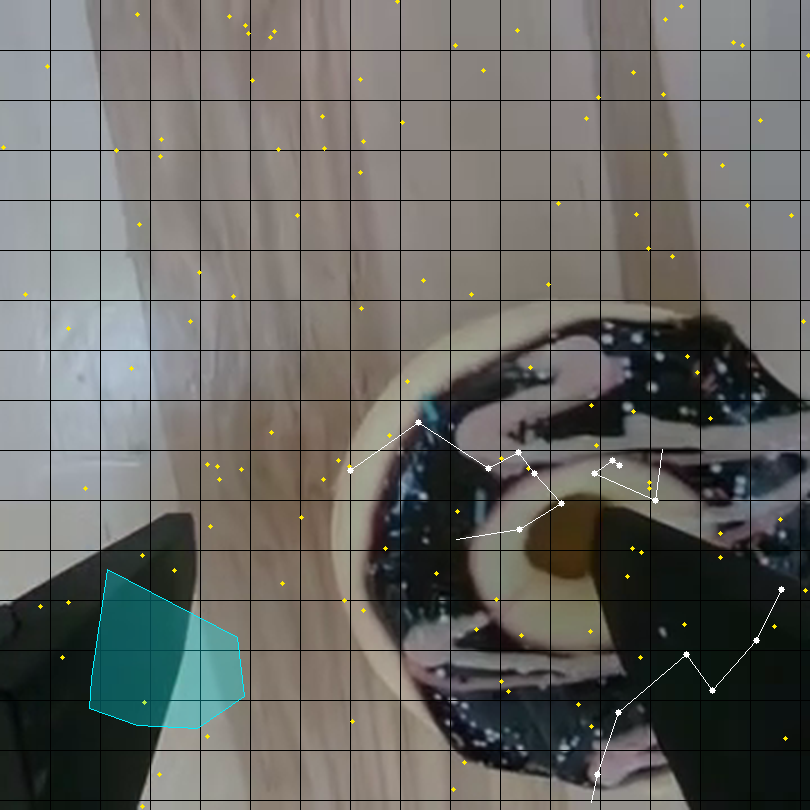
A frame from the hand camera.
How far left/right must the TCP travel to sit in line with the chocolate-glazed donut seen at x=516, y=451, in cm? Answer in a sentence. The left-right offset of the chocolate-glazed donut seen at x=516, y=451 with respect to the end effector is 1.7 centimetres to the right.
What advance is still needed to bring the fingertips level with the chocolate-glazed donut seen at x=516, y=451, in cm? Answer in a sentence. Only counting the approach direction, the chocolate-glazed donut seen at x=516, y=451 is forward of the fingertip plane by 0.6 centimetres.
